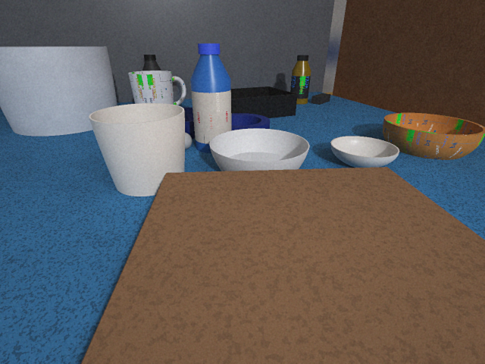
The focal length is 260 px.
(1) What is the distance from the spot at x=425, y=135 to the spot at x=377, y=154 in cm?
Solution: Approx. 6.6 centimetres
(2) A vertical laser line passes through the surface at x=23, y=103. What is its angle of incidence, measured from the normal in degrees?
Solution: Approx. 87 degrees
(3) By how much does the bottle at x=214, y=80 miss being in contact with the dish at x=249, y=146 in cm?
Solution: Approx. 1.8 centimetres
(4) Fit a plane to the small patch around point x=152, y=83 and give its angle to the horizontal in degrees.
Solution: Approx. 88 degrees
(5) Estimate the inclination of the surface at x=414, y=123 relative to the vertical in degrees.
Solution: Approx. 12 degrees
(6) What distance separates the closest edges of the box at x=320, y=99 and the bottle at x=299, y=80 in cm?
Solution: Approx. 1.0 centimetres
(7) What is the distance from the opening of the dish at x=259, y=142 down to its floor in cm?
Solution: Approx. 3.2 centimetres
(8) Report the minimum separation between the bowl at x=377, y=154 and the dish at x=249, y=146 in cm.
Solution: Approx. 4.2 centimetres
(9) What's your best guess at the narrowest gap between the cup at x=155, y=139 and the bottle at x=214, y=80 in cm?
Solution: Approx. 5.8 centimetres
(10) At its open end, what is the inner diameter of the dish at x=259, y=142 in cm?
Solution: Approx. 12.3 centimetres
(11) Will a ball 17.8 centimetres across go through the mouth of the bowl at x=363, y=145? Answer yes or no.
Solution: No
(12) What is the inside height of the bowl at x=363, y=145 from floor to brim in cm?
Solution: Approx. 2.3 centimetres
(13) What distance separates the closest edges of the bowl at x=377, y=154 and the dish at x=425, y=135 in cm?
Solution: Approx. 3.4 centimetres
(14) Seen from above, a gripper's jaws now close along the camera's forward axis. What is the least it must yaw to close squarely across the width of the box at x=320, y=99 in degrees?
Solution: Approx. 51 degrees
